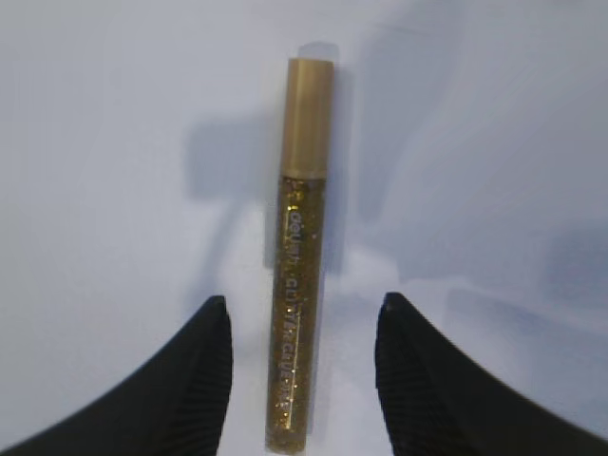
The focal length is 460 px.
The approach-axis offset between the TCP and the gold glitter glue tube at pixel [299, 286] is 1.6 centimetres.
